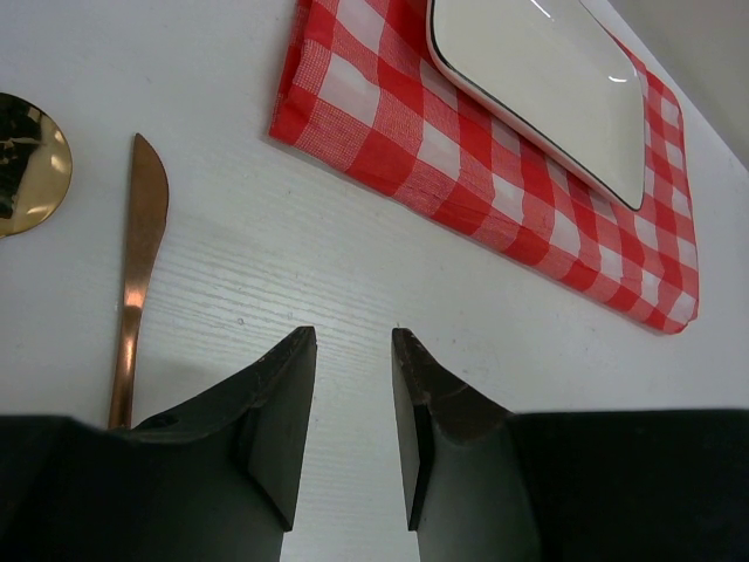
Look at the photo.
- If the gripper must move toward the thin copper-coloured utensil at x=149, y=187, should it shift right or left in the camera image?
- left
- To get the small white rectangular plate at x=536, y=61 more centred, should the arm rotate the camera a bit right?
- yes
